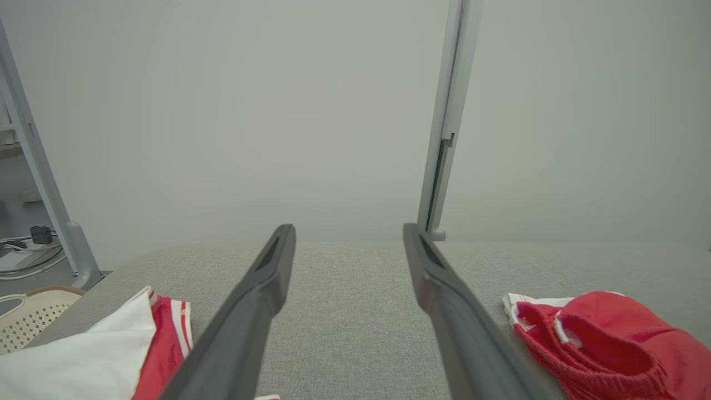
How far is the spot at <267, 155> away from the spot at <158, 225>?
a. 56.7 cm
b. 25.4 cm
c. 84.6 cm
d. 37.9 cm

d

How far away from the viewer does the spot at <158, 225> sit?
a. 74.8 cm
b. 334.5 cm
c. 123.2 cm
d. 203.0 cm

a

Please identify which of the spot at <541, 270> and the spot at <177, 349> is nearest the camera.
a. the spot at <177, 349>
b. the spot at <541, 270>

a

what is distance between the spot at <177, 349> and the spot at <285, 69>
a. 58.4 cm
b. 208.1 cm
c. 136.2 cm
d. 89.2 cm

a

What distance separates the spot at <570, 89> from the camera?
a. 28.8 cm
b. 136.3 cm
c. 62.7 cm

c

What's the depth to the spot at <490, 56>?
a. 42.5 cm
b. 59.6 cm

b

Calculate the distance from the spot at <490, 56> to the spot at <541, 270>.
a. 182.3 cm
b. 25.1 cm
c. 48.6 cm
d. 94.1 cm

c

